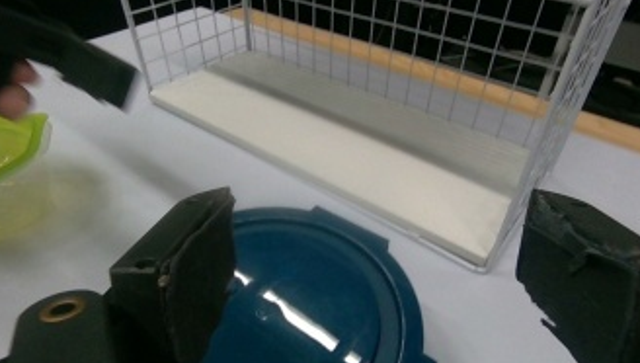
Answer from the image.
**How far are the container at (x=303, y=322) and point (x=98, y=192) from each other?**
Approx. 26 centimetres.

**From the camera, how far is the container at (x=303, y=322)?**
Approx. 19 centimetres.

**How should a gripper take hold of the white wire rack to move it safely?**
Grip it firmly by its frame and lift slowly, keeping the base level.

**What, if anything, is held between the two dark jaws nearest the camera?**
Nothing that can be seen

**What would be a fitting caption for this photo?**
Robot gripper over a cluttered tabletop

